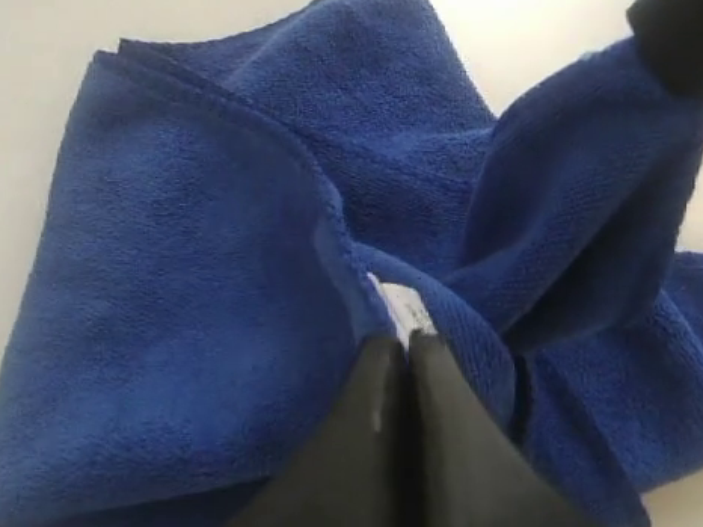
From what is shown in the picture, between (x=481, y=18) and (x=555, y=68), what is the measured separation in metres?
0.035

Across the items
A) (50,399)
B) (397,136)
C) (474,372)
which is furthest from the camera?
(397,136)

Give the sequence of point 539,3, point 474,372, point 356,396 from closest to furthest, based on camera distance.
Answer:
point 356,396 → point 474,372 → point 539,3

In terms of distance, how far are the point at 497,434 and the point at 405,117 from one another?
16.5cm

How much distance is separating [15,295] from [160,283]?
49 millimetres

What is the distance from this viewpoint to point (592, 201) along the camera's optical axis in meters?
0.153

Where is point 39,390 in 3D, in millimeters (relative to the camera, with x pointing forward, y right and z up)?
(194, -77, -31)

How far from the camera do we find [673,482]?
8.76 inches

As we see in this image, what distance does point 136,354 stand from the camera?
0.199 meters

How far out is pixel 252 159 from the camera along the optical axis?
8.50 inches

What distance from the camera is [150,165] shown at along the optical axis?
8.65 inches

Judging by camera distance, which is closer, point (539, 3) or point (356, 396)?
point (356, 396)

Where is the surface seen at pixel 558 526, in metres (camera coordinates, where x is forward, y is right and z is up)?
(0.070, 0.019, -0.024)

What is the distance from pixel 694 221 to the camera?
0.261m

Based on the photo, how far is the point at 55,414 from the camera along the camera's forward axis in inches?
7.48

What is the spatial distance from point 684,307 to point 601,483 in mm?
67

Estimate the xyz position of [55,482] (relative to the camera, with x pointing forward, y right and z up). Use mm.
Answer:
(180, -67, -49)

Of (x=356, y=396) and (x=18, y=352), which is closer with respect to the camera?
(x=356, y=396)

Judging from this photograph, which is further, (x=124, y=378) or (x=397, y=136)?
(x=397, y=136)

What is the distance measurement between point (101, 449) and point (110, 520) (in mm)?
19

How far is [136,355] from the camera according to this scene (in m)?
0.199

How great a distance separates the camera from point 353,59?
0.792 feet

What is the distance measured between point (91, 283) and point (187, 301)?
26mm
